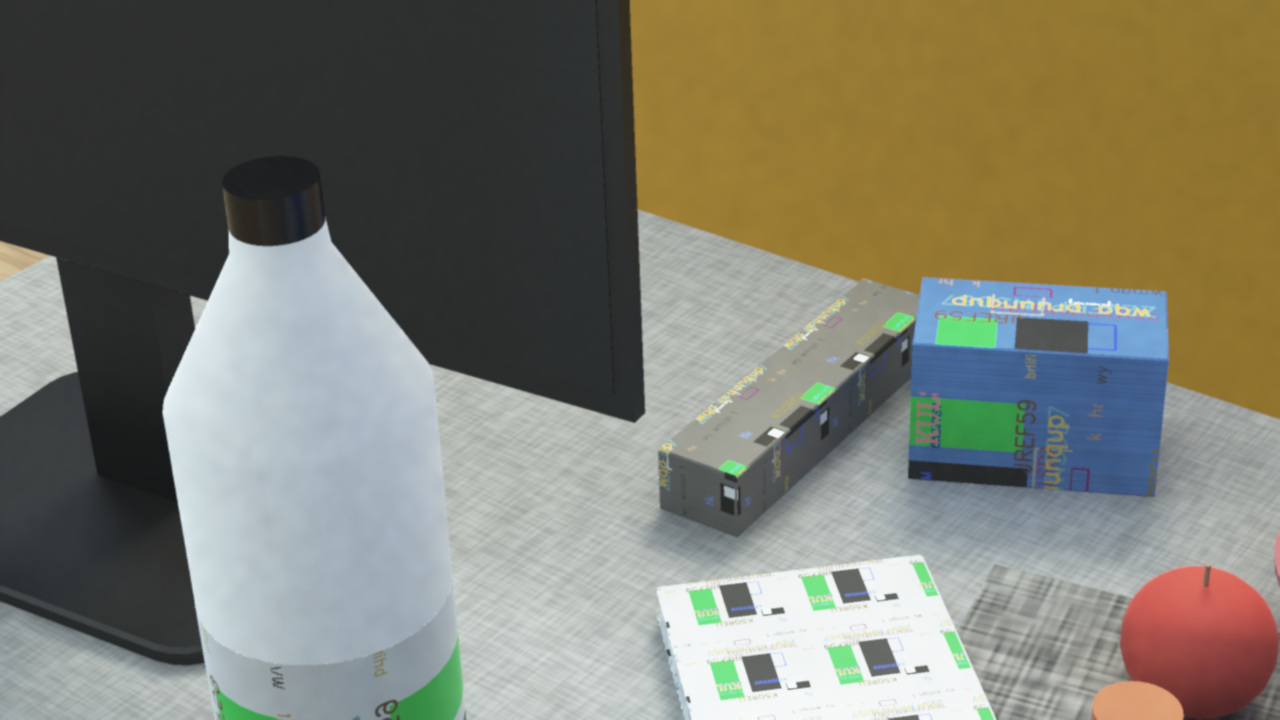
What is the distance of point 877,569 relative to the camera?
39.63 inches

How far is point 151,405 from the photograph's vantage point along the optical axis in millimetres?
1056

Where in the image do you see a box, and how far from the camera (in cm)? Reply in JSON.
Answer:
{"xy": [1038, 386], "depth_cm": 105.4}

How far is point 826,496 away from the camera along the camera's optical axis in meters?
1.085

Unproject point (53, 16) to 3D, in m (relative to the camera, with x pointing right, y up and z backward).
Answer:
(-0.245, 0.144, -0.950)

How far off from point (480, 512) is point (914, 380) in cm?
21.5

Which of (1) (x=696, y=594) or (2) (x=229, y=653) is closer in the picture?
(2) (x=229, y=653)

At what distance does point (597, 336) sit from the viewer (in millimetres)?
879

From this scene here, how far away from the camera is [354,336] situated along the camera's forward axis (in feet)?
2.331

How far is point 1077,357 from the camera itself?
1.043 metres

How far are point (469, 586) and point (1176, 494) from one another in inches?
13.26

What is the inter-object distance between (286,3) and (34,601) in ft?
1.030

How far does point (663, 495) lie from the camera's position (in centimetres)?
107.4

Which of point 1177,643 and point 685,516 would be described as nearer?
point 1177,643

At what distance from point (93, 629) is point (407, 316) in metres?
0.215

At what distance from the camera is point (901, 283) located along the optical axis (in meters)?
1.586

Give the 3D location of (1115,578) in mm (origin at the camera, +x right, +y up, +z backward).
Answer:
(214, -98, -1023)

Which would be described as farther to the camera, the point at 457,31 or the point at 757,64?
the point at 757,64
